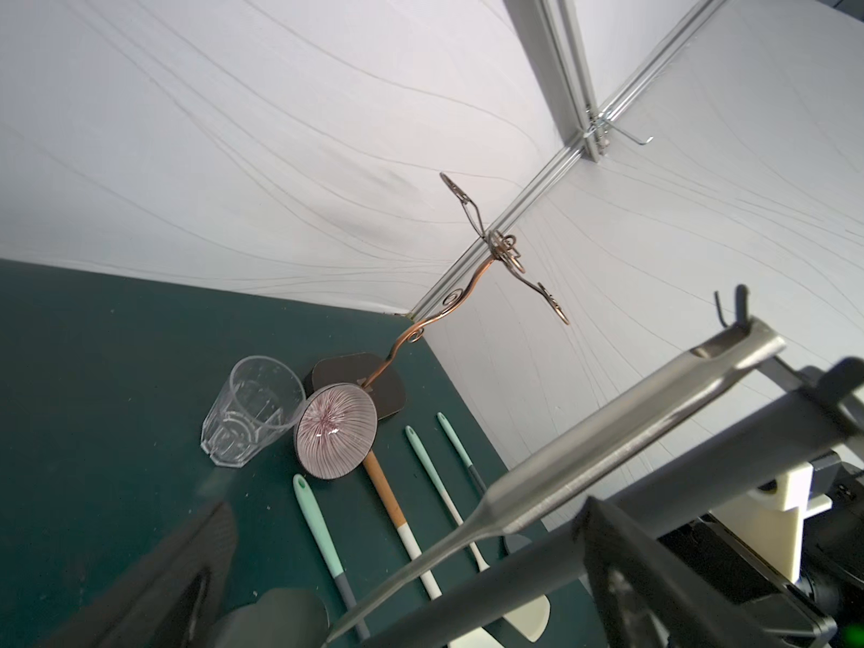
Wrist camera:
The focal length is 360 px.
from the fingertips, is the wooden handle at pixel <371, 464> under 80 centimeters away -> Yes
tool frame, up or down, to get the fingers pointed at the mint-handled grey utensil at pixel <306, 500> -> Down
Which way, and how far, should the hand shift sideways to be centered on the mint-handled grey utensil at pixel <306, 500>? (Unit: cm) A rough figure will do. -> 11 centimeters left
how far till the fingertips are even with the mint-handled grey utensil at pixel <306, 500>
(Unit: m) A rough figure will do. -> 0.21 meters
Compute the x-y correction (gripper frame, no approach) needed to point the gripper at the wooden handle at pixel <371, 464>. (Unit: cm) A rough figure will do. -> 5 centimeters left; 32 centimeters down
